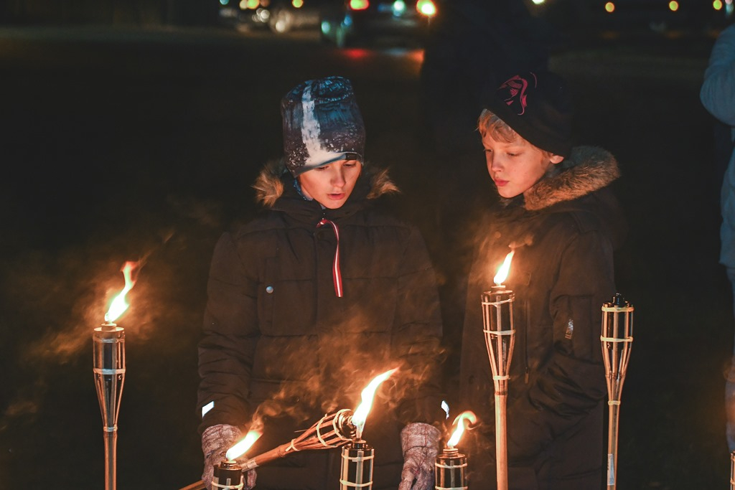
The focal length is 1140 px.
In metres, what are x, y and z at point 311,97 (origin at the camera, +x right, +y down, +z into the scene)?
(-0.16, -0.44, 3.37)

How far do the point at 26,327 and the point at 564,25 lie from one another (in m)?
13.3

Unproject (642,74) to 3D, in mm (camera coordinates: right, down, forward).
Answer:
(5190, -3229, 21516)

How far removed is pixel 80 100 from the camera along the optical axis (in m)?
16.7

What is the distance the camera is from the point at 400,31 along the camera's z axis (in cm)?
2441

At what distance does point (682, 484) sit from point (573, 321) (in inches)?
95.6

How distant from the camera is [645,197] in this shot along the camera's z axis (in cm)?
1166

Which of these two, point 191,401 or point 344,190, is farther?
point 191,401

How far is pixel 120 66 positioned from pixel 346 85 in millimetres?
19164

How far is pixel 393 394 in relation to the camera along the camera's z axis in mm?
3225

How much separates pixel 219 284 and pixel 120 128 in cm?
1187

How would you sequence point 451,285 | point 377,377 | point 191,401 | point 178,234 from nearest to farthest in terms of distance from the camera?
point 377,377
point 191,401
point 451,285
point 178,234

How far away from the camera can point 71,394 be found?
616 cm

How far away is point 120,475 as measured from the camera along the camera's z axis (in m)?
5.37

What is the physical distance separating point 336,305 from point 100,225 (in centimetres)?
689

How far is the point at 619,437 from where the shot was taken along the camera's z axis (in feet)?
18.8

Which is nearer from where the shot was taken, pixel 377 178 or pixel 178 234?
pixel 377 178

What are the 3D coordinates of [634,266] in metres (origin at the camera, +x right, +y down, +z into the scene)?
(2.13, 0.17, 9.11)

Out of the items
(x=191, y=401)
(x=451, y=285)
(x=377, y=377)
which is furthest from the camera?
(x=451, y=285)

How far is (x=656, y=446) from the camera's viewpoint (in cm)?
562

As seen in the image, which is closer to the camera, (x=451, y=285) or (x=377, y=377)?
(x=377, y=377)

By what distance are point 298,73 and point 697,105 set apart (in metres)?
6.90

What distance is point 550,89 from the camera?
354cm
